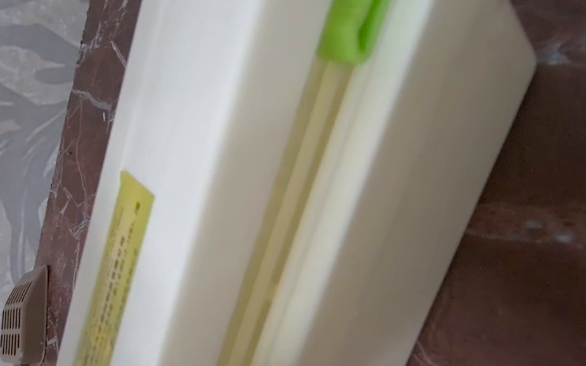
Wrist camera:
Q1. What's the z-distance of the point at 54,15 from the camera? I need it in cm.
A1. 45.8

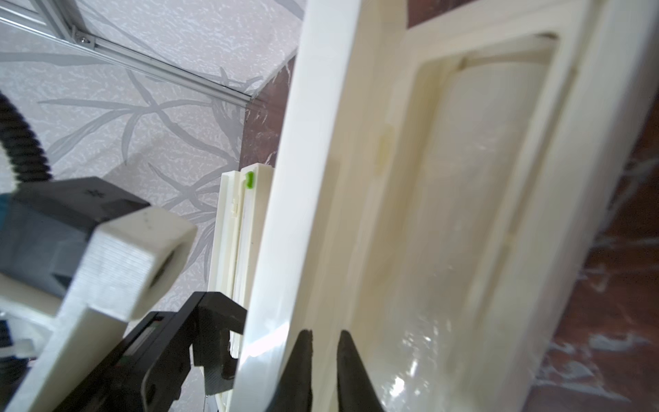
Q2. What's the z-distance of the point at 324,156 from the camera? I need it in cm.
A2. 6.4

